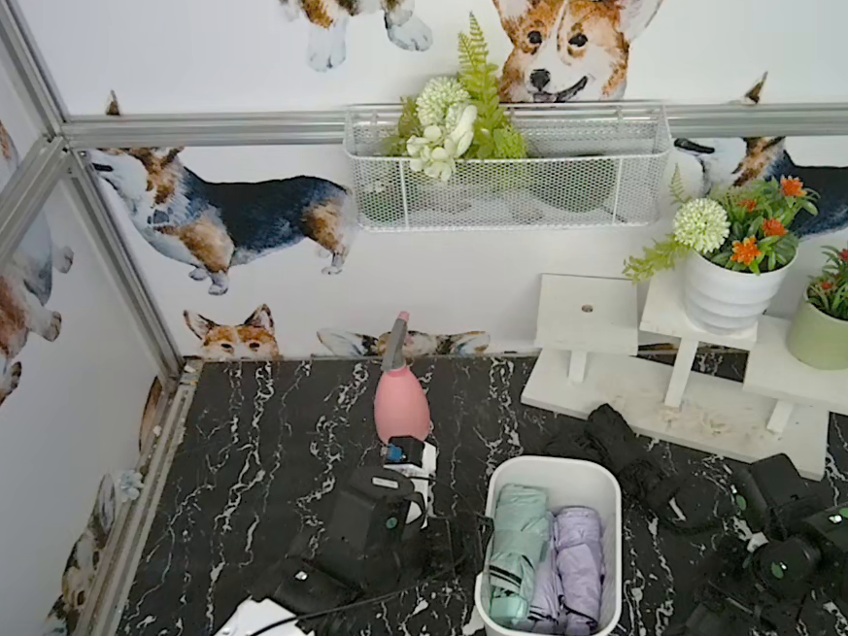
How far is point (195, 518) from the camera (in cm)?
104.4
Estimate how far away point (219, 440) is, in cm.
113.6
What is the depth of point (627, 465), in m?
1.043
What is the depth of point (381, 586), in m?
0.656
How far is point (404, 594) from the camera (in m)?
0.966
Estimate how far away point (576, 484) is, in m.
0.929
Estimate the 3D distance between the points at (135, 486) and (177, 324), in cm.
28.1
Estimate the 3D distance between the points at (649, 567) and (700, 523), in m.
0.108
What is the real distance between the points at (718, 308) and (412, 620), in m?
0.559
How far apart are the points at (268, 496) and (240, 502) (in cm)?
4.1
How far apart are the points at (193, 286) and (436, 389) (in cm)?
41.9
